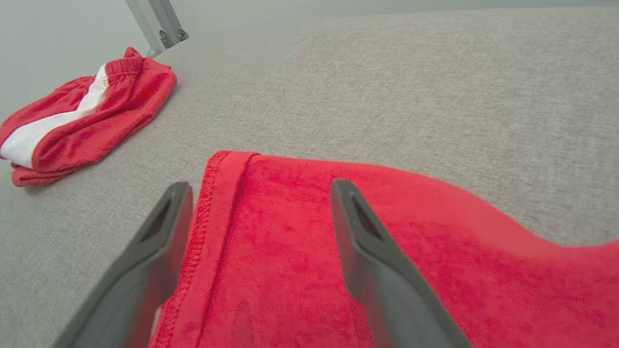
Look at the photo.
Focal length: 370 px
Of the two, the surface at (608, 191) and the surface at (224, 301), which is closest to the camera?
the surface at (224, 301)
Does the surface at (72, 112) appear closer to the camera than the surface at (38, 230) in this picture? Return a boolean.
false
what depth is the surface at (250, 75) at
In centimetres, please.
36.0 cm
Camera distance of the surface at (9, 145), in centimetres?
29.8 cm
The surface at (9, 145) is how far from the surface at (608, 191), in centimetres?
41.8 cm
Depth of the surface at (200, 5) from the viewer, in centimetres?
90.2 cm
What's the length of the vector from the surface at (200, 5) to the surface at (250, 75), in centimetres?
67.1 cm
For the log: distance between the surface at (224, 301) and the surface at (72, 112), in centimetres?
29.8 cm
